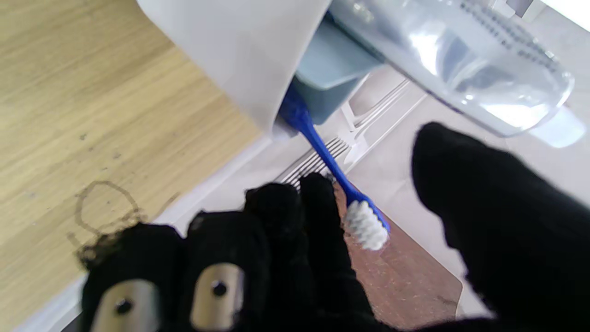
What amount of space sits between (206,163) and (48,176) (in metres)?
0.168

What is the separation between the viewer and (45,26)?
0.115m

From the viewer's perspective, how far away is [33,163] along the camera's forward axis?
0.520 ft

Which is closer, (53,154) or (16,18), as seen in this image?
(16,18)

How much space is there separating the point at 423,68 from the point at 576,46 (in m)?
0.918

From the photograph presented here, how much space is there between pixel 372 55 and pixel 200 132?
0.673 ft

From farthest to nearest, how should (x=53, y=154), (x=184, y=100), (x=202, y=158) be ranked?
1. (x=202, y=158)
2. (x=184, y=100)
3. (x=53, y=154)

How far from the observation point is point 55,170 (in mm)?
174

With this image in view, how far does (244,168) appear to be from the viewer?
39.4 cm

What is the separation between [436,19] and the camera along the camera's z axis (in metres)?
0.101

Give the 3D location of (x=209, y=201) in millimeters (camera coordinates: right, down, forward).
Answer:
(-117, 49, 376)

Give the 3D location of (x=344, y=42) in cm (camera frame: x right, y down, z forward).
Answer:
(2.4, -5.3, 10.6)

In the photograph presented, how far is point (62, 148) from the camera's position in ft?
0.544

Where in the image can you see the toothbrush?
(323, 152)

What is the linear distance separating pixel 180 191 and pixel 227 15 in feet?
0.938

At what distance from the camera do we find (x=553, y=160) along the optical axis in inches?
18.67

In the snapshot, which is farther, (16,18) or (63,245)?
(63,245)

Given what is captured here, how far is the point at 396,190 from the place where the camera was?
1.502 feet
